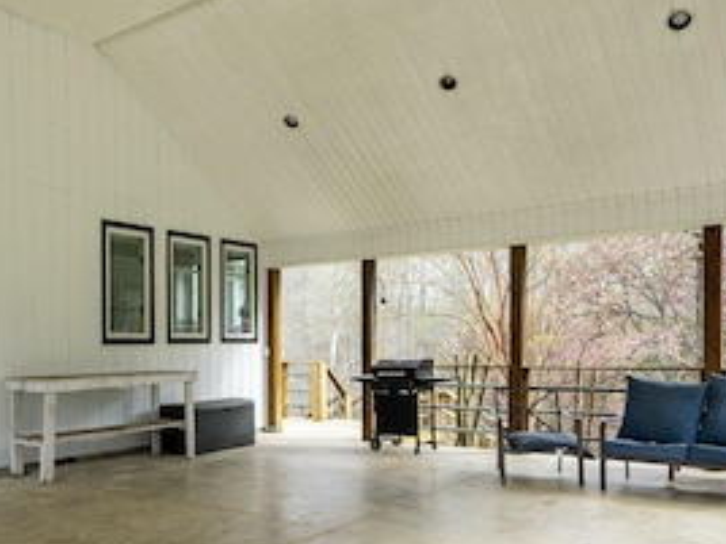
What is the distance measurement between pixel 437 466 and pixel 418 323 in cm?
616

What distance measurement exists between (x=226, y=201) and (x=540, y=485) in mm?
5078

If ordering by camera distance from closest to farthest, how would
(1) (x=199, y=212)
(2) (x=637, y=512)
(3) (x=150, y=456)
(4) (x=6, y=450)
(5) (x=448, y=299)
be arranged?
1. (2) (x=637, y=512)
2. (4) (x=6, y=450)
3. (3) (x=150, y=456)
4. (1) (x=199, y=212)
5. (5) (x=448, y=299)

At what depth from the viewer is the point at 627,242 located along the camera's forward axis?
1123 centimetres

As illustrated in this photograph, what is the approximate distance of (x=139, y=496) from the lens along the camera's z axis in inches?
211

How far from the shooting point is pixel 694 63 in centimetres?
605

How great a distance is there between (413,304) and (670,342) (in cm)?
415

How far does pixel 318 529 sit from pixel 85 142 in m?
4.75

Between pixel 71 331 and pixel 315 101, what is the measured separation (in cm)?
327

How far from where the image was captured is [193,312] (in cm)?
850

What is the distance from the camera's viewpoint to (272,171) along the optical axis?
8.53m

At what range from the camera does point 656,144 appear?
6.81 meters

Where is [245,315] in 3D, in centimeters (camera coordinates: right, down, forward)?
(-152, 58, 926)

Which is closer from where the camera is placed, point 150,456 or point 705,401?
point 705,401

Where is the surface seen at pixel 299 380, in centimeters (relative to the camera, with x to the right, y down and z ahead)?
(-117, 194, 1288)

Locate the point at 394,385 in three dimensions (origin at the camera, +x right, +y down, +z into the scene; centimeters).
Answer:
(30, 125, 795)

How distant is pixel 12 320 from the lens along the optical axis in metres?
6.38

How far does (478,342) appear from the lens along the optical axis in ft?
39.2

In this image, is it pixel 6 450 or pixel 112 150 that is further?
pixel 112 150

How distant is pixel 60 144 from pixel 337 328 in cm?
852

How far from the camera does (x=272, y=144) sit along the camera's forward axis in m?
8.17

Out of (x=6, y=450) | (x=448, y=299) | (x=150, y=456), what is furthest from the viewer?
(x=448, y=299)

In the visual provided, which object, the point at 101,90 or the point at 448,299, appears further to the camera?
the point at 448,299
